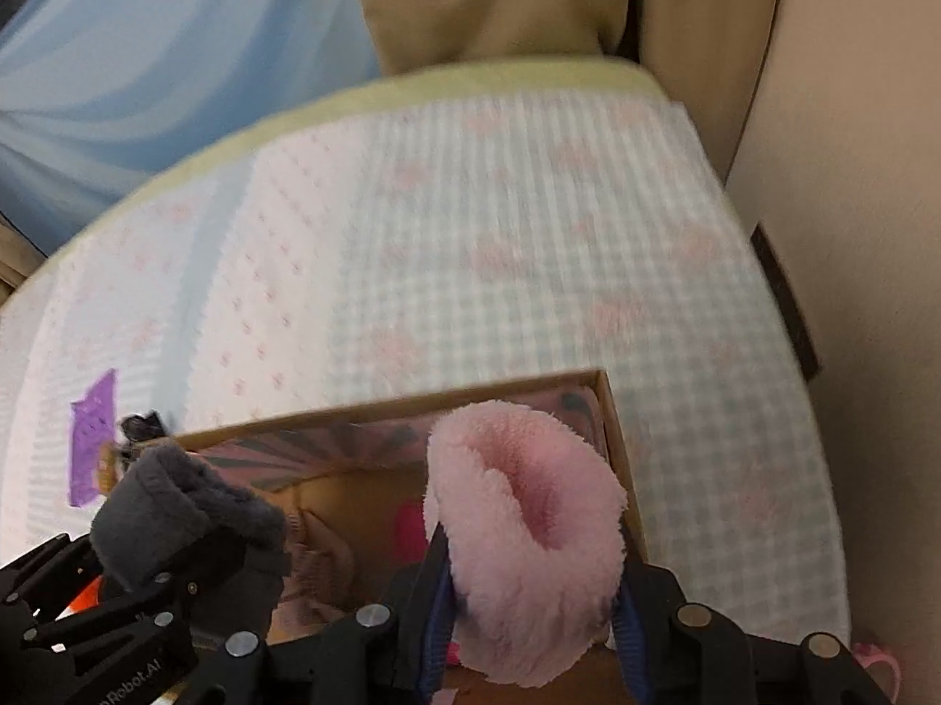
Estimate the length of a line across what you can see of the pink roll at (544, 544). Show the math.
True span: about 4.0 cm
Endpoints: (449, 543), (624, 546)
Span in the image = sqrt((624 - 449)^2 + (546 - 543)^2) = 175 px
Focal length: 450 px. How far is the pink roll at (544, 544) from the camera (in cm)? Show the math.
Depth = focal length * true span / span in the image = 450 * 4.0 / 175 = 10.3 cm
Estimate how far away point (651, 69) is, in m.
0.475
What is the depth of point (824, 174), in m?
0.381
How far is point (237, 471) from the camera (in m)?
0.249
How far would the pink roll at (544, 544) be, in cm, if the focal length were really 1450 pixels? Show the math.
Depth = focal length * true span / span in the image = 1450 * 4.0 / 175 = 33.1 cm
